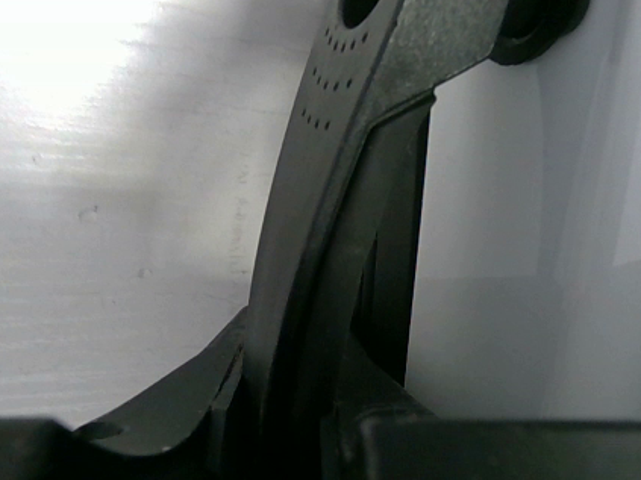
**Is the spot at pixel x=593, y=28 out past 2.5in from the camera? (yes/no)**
Yes.

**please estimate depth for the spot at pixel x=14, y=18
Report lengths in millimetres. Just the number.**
117

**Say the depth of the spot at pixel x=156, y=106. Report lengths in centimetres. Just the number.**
13.5

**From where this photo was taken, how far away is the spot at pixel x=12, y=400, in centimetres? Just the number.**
13.8

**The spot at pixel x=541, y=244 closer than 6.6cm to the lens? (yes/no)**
No.

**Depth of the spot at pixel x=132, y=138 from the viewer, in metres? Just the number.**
0.135

